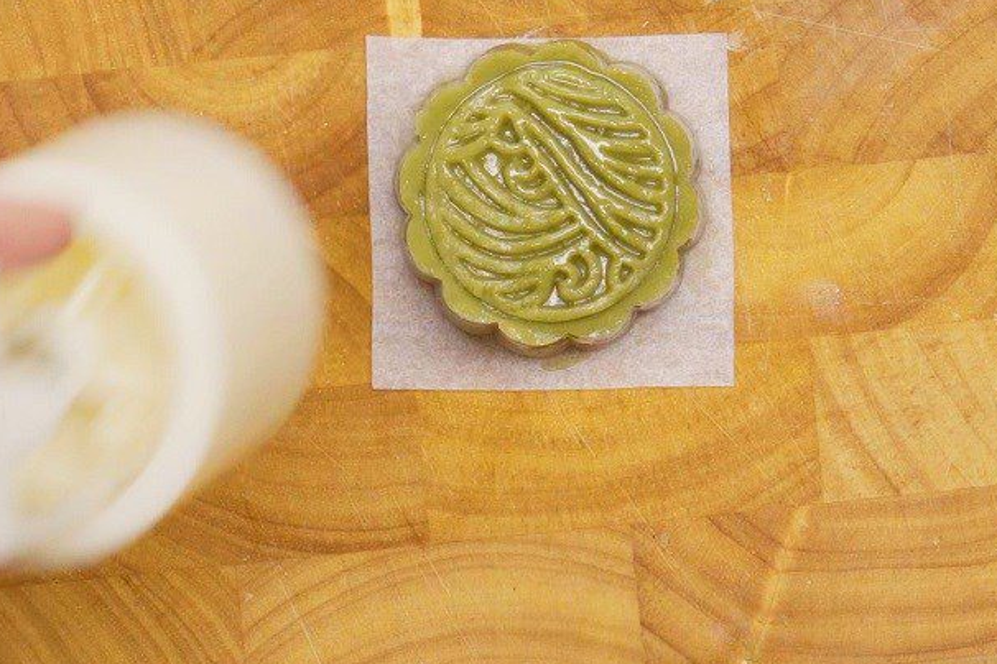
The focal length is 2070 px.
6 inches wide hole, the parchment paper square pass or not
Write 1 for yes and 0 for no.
1
